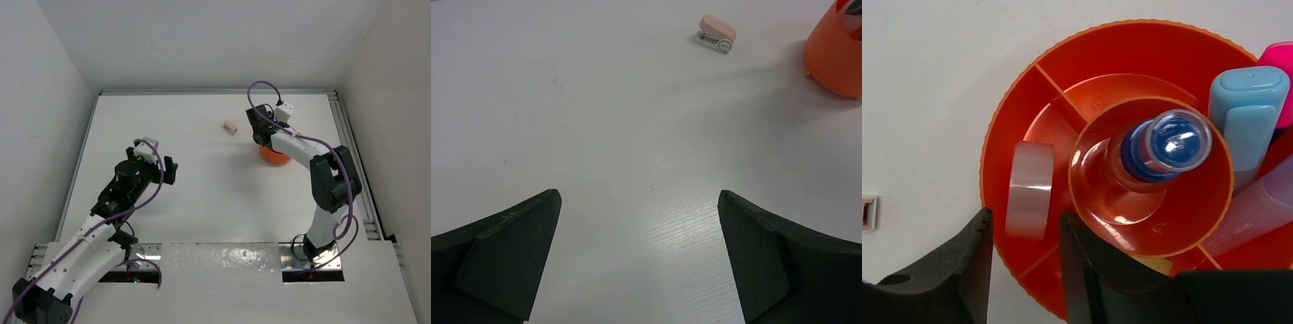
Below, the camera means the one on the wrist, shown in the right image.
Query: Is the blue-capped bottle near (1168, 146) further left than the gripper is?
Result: No.
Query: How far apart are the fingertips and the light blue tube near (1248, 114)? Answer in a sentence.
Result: From the fingertips, the distance to the light blue tube near (1248, 114) comes to 9.3 centimeters.
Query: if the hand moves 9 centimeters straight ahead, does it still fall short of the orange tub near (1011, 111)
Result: No.
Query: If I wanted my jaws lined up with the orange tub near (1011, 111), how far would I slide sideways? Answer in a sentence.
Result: The lateral shift required before the jaws line up with the orange tub near (1011, 111) is 0.8 centimeters to the left.
